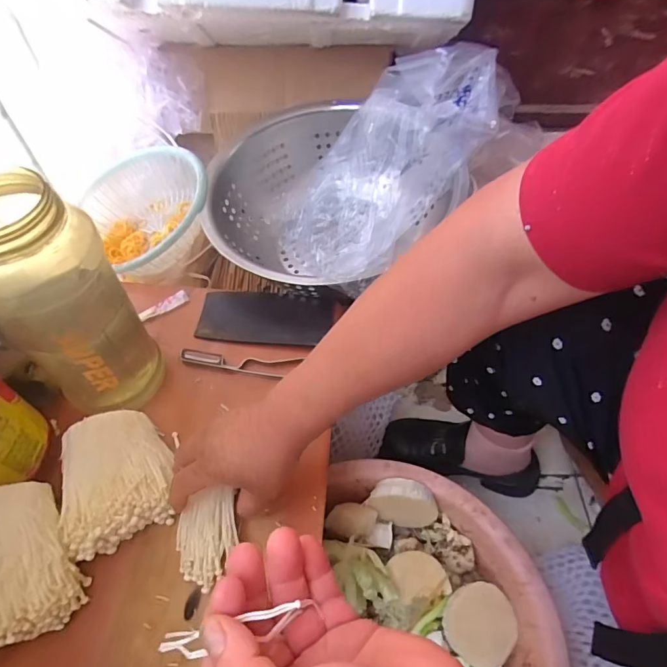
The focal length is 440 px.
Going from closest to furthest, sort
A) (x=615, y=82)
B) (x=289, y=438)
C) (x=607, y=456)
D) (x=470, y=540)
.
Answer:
1. (x=289, y=438)
2. (x=607, y=456)
3. (x=470, y=540)
4. (x=615, y=82)

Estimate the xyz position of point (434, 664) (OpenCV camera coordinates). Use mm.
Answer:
(42, 138, 177)

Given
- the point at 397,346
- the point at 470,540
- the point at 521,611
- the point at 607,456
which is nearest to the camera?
the point at 397,346

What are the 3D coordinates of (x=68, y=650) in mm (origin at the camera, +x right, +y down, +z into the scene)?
(-230, 276, 360)

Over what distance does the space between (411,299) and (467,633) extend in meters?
0.43

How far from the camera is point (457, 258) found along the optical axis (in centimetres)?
27.2

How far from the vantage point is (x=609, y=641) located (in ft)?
1.03

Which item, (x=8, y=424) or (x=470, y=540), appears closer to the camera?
(x=8, y=424)

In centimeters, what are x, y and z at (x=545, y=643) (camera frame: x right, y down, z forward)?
(22.9, 33.6, 46.4)

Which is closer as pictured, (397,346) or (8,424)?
(397,346)

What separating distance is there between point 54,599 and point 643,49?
1756mm

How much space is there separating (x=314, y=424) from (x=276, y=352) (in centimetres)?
21.3

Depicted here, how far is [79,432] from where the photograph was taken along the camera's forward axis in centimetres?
41.9

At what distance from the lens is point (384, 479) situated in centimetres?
57.2

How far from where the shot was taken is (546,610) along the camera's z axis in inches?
18.76

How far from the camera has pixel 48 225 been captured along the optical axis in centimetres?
31.9

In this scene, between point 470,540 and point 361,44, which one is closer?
point 470,540

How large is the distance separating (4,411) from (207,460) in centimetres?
18.6

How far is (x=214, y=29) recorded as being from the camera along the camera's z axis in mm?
682

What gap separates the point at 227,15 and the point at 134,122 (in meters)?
0.26

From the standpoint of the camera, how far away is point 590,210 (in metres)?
0.22

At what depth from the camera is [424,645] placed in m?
0.19

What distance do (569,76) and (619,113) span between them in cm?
136.1
